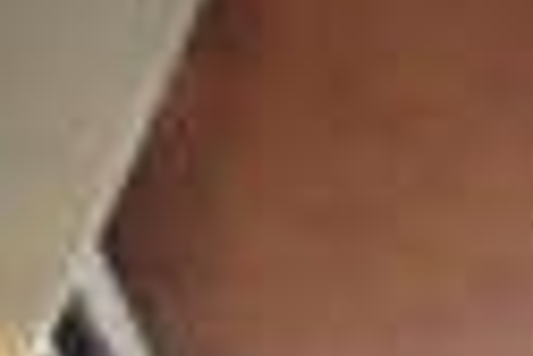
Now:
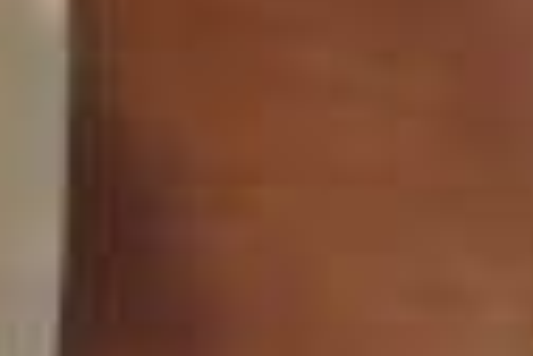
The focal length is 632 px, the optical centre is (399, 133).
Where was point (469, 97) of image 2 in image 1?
out of view
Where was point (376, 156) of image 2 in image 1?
out of view
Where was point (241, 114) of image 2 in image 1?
out of view
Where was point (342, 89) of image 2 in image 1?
out of view
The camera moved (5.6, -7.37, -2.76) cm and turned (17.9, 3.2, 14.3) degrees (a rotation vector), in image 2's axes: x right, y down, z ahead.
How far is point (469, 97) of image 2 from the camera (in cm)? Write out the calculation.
Same point in image 1: out of view, so can't triangulate
Depth by eye: about 123.8 cm
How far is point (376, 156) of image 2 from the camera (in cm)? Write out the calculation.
Same point in image 1: out of view, so can't triangulate
Depth by eye: about 112.0 cm
